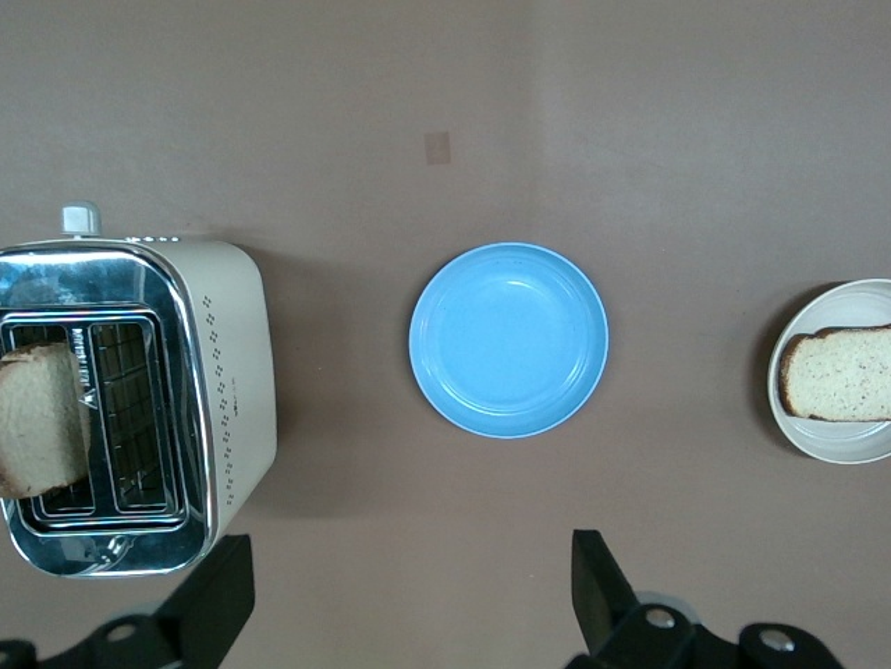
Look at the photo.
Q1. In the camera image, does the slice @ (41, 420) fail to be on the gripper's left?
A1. no

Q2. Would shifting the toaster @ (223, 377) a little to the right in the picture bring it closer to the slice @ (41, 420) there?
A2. no

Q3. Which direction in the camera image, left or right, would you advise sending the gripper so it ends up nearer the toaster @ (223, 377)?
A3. left

